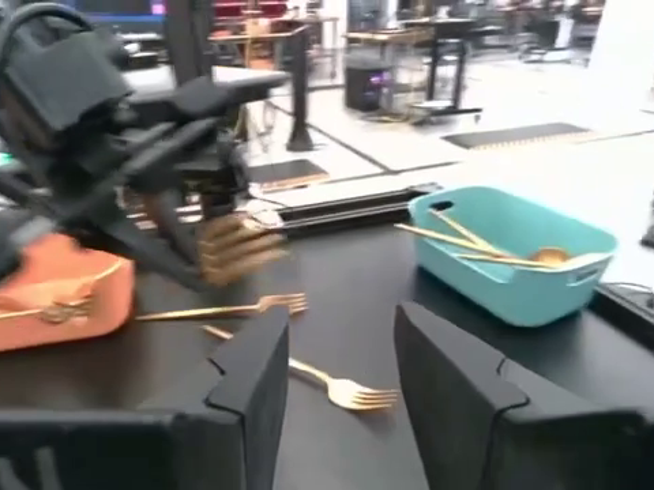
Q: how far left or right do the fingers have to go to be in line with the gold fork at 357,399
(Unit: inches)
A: right by 1.5
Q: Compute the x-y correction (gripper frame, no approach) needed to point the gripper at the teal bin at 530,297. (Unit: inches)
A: right by 8.5 / down by 5.7
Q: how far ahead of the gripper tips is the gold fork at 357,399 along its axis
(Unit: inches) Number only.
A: 8.4
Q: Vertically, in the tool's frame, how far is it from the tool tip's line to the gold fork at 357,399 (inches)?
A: down by 7.9
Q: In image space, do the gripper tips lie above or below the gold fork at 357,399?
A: above
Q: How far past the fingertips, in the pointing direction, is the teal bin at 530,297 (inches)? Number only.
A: 11.6
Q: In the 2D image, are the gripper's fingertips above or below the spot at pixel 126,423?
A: above
